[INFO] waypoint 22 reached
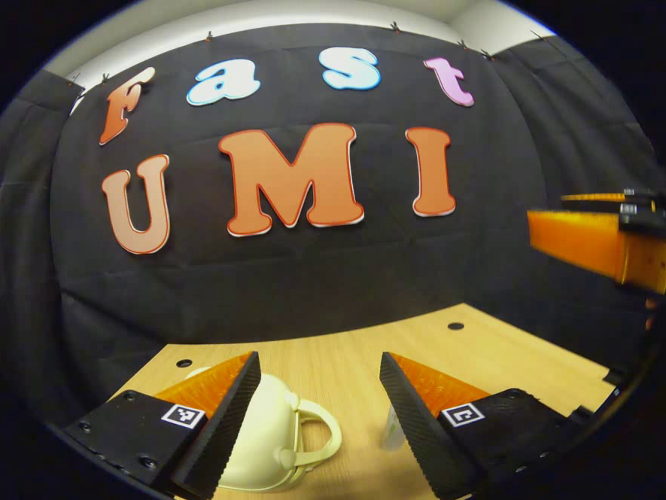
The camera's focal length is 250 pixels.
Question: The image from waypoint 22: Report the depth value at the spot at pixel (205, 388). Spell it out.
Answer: Nine centimetres.

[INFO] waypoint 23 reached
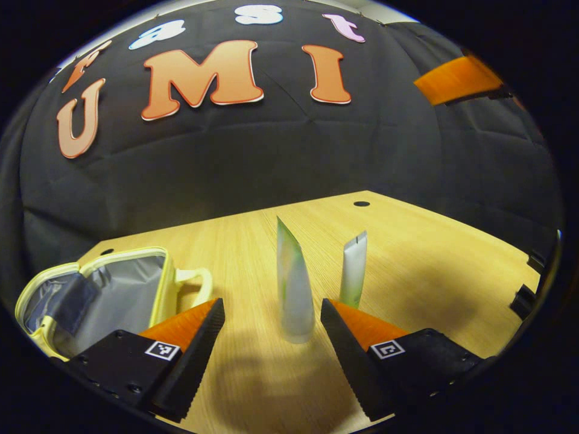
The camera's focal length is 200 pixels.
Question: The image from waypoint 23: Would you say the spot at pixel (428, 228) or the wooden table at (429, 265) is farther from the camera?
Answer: The spot at pixel (428, 228).

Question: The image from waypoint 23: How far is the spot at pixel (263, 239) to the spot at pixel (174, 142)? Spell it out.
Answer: Forty-one centimetres.

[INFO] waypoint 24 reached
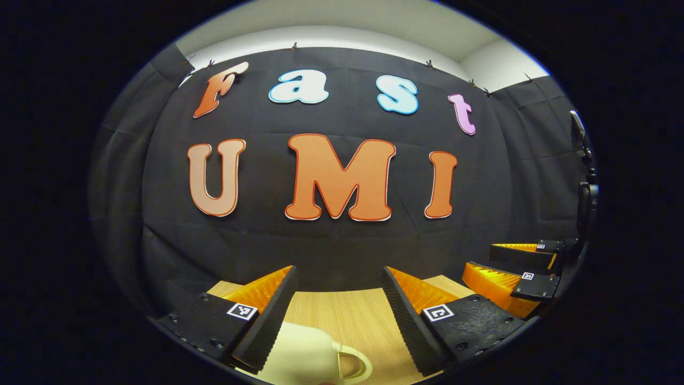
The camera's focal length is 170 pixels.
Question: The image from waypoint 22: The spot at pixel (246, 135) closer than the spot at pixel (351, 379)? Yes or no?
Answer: No.

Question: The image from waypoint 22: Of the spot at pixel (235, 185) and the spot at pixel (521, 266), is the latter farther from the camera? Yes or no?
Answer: Yes.

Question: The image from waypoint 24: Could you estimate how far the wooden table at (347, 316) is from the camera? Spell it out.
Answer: Forty-six centimetres.

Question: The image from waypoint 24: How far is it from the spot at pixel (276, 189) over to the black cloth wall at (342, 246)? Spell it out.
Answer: Thirty-three centimetres.

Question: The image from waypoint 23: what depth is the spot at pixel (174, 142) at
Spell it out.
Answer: Forty-five centimetres.

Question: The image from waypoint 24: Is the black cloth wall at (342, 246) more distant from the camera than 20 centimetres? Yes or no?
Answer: Yes.

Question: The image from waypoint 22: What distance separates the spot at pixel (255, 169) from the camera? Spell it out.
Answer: Forty-eight centimetres.

